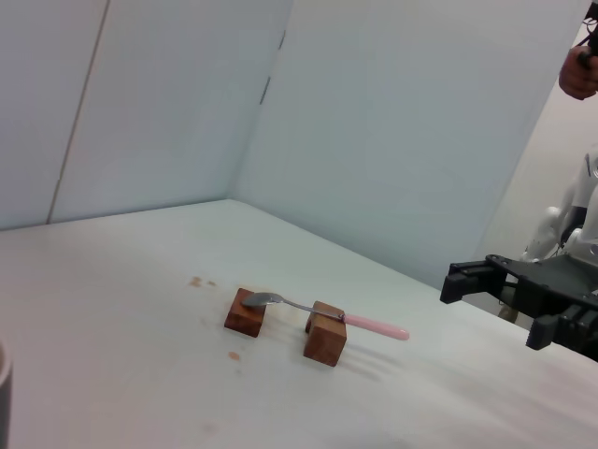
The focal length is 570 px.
- Give the pixel coordinates of a pink spoon.
- (318, 310)
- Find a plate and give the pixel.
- I can't spot any plate.
